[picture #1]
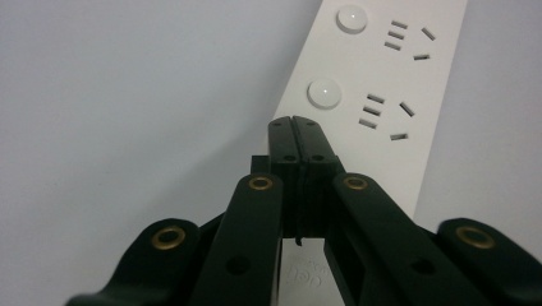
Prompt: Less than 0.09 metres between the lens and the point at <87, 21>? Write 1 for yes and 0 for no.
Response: 0

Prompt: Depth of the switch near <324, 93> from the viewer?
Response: approximately 0.126 metres

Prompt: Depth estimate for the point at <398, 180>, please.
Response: approximately 0.117 metres

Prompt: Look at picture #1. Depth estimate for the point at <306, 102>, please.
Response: approximately 0.126 metres

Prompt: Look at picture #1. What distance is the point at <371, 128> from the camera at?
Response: approximately 0.123 metres

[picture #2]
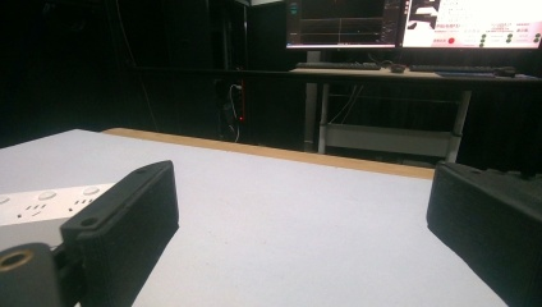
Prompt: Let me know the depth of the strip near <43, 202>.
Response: approximately 0.285 metres

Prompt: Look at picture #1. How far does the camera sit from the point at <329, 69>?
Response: approximately 0.130 metres

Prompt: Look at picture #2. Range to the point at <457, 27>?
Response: approximately 1.429 metres

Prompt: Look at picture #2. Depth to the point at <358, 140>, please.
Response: approximately 1.872 metres

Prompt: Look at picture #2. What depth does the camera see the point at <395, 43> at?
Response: approximately 1.568 metres

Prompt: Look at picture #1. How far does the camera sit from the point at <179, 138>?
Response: approximately 0.151 metres

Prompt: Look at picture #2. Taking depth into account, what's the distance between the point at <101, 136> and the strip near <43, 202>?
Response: approximately 0.363 metres

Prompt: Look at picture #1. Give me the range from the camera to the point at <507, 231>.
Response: approximately 0.140 metres

